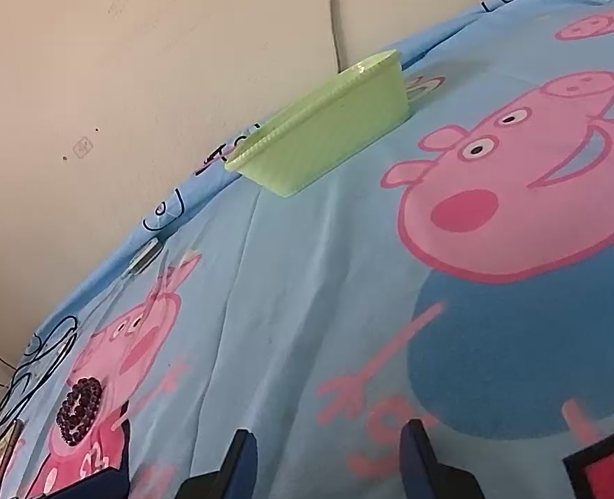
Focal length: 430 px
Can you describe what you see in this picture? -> A tilted view shows a light blue cloth printed with pink cartoon pigs, with a pale green plastic basin, a coil of dark beads and a black cable lying on it beside a cream wall, and two dark gripper tips at the bottom edge.
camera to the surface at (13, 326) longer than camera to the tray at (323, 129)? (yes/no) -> yes
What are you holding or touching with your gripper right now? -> Nothing that can be seen.
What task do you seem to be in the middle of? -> Unclear; perhaps tidying items on a bed or table.
